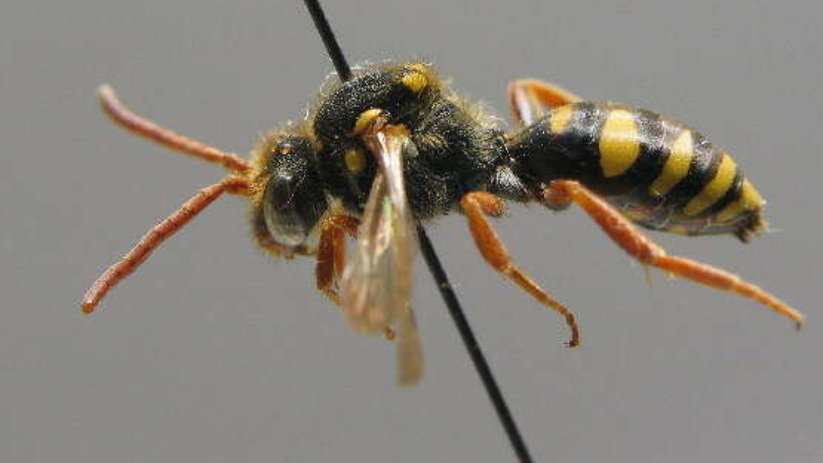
> How far from the camera would you say pixel x=404, y=230 is? Tell me briefly.
Maybe 1.1 inches.
> How far from the camera would you say the pinned bee specimen is? Tell me briefly.
Maybe 1.2 inches.
> How far from the camera would you say pixel x=676, y=147 is? Tell me briefly.
Maybe 1.2 inches.
> How far from the camera would you say pixel x=309, y=143 is? Tell me briefly.
Maybe 1.2 inches.
